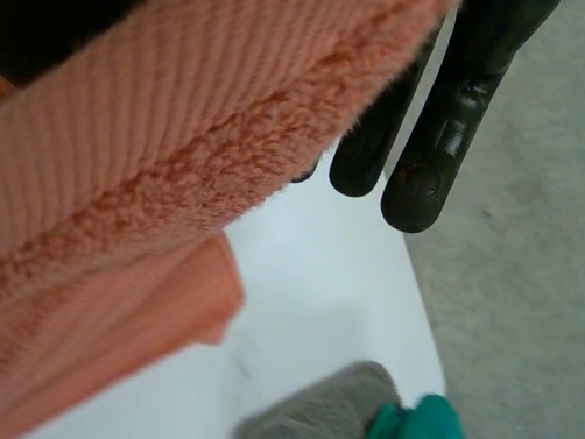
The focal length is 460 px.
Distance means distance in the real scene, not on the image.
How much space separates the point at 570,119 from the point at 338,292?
0.328 m

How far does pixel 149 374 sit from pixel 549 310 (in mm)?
507

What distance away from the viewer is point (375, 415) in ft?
1.150

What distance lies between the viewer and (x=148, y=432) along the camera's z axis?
0.740 ft

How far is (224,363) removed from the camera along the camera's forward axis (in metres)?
0.280

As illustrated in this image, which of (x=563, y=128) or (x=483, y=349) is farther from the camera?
(x=483, y=349)

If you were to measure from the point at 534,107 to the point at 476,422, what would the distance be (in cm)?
42.0

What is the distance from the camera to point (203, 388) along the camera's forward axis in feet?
0.860

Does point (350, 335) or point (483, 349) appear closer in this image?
point (350, 335)

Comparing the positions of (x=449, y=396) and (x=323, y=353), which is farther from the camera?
(x=449, y=396)

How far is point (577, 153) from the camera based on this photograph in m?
0.516

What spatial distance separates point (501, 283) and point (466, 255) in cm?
5.3

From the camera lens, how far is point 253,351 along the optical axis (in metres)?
0.306

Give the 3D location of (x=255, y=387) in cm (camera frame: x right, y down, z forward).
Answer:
(-2.4, 11.0, 29.9)

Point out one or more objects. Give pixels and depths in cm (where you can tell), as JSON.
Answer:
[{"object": "grey cloth", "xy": [305, 438], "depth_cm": 25.3}, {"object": "towel", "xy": [138, 118]}]

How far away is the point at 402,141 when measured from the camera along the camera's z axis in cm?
61.0

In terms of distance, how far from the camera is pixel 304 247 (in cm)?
39.2

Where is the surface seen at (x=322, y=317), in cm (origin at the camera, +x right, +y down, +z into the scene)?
(2.5, 8.3, 39.1)
